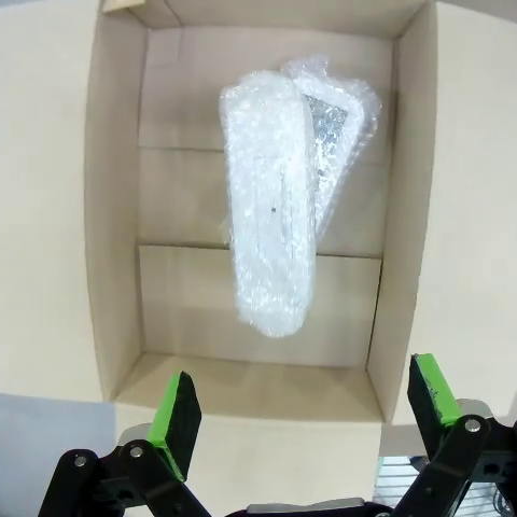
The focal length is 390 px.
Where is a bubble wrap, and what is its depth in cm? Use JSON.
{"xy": [264, 110], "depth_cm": 22.1}
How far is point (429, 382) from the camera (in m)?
0.12
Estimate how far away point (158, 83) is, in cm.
33.9
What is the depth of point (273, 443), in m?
0.32
